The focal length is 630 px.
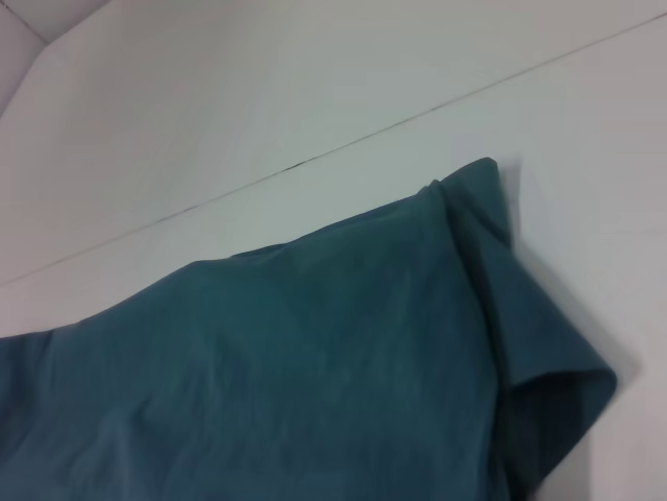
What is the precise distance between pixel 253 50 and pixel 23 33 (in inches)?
29.59

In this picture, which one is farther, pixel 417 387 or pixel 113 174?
pixel 113 174

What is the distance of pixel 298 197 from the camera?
1.433 feet

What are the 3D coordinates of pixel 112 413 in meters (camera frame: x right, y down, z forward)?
(-0.145, 0.103, 0.406)

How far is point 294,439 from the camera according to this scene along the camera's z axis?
29.9cm

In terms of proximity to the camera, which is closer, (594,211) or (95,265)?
(594,211)

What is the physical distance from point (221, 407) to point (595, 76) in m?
0.269

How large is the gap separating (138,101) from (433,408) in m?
0.592

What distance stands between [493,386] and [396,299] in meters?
0.064

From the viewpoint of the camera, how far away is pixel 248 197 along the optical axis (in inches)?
18.69

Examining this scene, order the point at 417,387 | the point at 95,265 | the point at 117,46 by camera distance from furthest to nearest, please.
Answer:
1. the point at 117,46
2. the point at 95,265
3. the point at 417,387

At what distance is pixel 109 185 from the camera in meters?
0.641

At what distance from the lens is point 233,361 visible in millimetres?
350

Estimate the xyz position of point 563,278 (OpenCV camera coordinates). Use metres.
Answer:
(0.100, 0.011, 0.283)

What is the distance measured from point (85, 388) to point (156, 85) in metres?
0.401

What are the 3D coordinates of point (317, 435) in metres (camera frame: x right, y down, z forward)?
(-0.010, 0.084, 0.291)

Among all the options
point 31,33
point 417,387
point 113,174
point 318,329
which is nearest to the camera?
point 417,387

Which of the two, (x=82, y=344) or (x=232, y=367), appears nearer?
(x=232, y=367)

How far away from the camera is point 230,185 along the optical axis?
50.1cm

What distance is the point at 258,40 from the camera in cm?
62.5

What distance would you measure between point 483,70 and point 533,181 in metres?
0.107

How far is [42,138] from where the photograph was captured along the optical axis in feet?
2.845

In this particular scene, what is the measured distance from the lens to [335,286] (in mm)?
319
